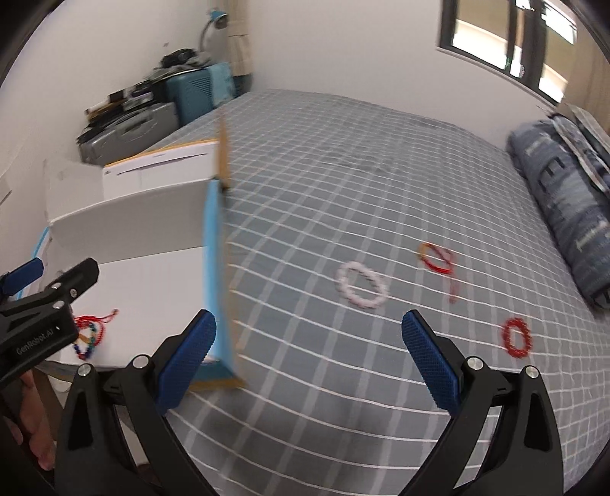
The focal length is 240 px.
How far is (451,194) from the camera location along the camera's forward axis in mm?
562

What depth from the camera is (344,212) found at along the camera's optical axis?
0.449 metres

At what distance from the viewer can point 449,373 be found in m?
0.063

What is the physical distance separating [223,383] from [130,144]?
93.6 cm

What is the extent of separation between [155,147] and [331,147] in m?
0.649

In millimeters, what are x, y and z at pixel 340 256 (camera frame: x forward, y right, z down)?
(362, 45, 13)

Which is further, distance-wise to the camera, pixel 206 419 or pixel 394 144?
pixel 394 144

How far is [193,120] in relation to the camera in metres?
0.893

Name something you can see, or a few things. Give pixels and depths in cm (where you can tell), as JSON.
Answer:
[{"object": "red cord bracelet", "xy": [439, 261]}, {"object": "box wall", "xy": [217, 286], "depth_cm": 18.9}, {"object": "red bead bracelet", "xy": [517, 338]}, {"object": "white bead bracelet", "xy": [362, 286]}]

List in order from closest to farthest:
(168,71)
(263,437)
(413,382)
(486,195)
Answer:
(263,437), (413,382), (486,195), (168,71)

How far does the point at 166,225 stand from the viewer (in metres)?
0.303

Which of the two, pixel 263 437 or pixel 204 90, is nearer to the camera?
pixel 263 437

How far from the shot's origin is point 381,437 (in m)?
0.181

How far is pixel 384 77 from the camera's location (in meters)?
0.857

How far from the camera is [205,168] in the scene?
47.1cm

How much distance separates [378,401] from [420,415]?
58 mm

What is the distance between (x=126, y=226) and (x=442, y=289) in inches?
19.75

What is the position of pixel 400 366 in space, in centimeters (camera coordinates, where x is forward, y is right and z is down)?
(24.1, 10.7, 14.2)
